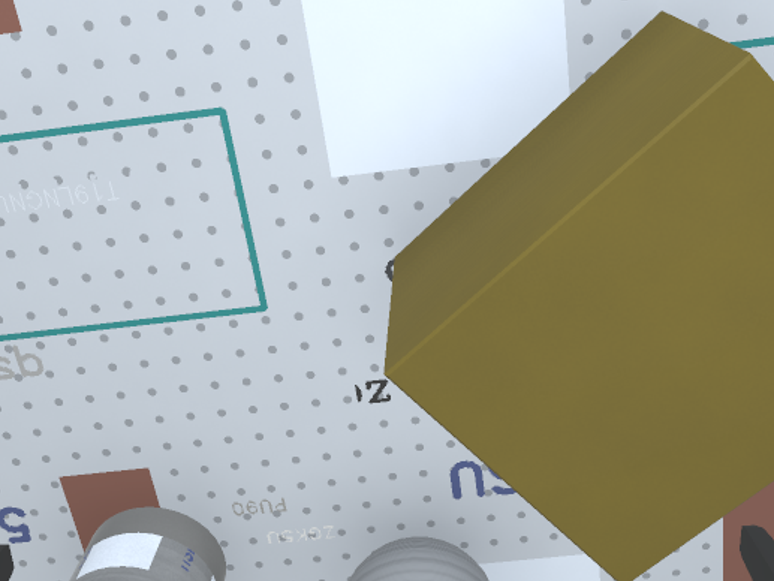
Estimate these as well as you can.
- How far off is the box at [662, 301] from the hand's fingertips? Report lengths in centimeters. Digits only.
= 11.5
- Is the point at [346, 300] within 2 cm of the gripper's line of approach? Reply YES or NO.
= NO
- Is the point at [533, 26] on the gripper's line, within 4 cm? Reply YES or NO.
= NO
- How far ahead of the fingertips is the point at [346, 300], measured along the gripper's pointing direction? Report lengths in centimeters. Digits only.
= 17.9
- tcp to the point at [533, 26] along the approach axis, how far
Report lengths in centimeters. Digits only.
= 17.4
